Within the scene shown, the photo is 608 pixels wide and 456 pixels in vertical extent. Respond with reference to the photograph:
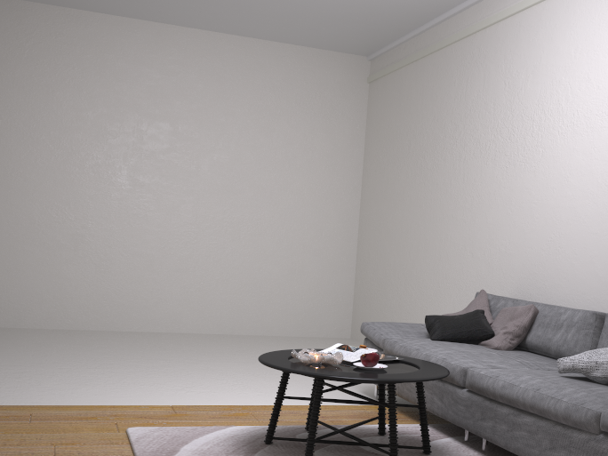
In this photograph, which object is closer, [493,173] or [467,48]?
[493,173]

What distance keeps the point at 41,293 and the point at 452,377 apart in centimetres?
513

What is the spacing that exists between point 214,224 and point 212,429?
4.56 m

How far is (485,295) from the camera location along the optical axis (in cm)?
540

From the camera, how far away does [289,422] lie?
4416 mm

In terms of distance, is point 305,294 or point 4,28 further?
point 305,294

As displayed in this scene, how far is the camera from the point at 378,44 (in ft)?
27.6

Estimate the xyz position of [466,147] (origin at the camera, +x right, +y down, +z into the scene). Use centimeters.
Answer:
(138, -69, 666)

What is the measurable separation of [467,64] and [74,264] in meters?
4.32

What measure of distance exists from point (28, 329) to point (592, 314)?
5.61 metres

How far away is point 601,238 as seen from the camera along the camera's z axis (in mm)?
4856

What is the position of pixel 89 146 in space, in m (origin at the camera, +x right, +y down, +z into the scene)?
(-2.16, -0.82, 8.12)

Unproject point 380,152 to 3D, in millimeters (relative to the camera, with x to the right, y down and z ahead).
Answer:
(831, -814, 8499)

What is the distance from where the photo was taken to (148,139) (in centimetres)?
830

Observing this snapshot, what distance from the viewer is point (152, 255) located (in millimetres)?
8300

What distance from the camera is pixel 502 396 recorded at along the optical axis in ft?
12.0

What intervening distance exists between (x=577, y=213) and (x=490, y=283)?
117 cm

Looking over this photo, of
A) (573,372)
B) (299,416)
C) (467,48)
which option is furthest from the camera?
(467,48)

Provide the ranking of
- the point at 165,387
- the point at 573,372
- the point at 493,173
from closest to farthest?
1. the point at 573,372
2. the point at 165,387
3. the point at 493,173

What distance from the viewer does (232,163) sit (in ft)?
28.0

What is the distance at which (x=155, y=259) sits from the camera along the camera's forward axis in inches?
327

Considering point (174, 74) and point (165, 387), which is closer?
point (165, 387)

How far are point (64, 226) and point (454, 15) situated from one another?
431 centimetres
